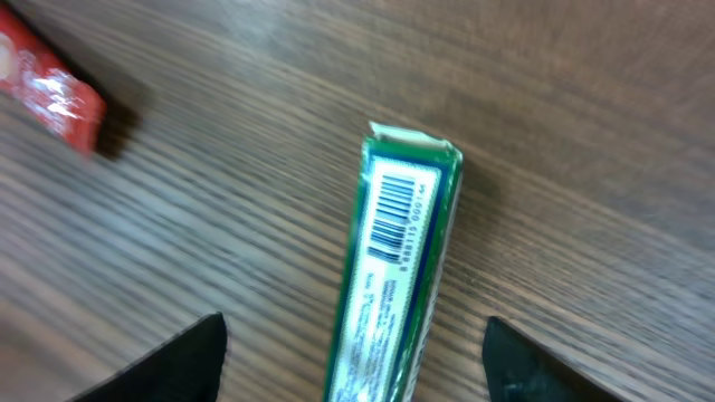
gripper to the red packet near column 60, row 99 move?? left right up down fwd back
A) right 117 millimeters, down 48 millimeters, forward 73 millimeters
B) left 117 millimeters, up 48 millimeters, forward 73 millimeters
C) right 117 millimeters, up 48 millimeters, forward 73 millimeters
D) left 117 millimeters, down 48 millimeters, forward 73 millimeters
B)
